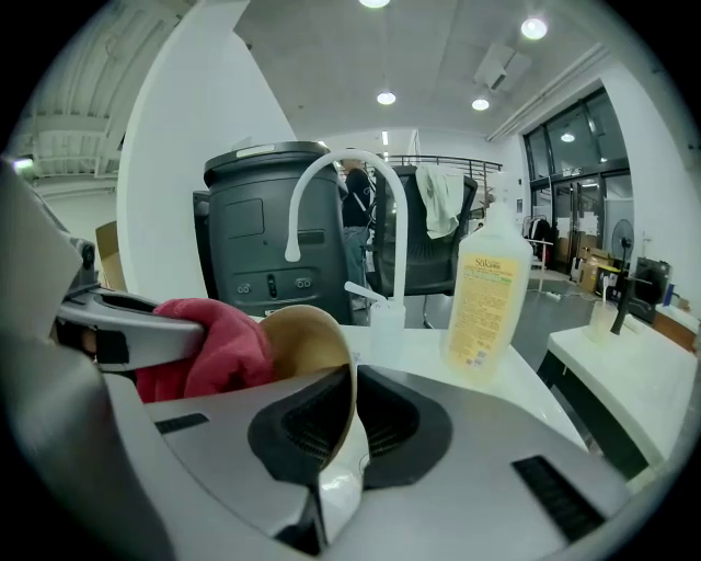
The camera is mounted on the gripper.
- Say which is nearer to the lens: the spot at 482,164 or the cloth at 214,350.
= cloth at 214,350
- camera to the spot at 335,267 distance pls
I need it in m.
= 0.630
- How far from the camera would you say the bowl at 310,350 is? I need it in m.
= 0.130
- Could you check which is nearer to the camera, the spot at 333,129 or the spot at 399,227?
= spot at 399,227
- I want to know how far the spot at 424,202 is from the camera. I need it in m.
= 0.621
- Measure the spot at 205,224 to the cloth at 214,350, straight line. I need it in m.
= 0.968
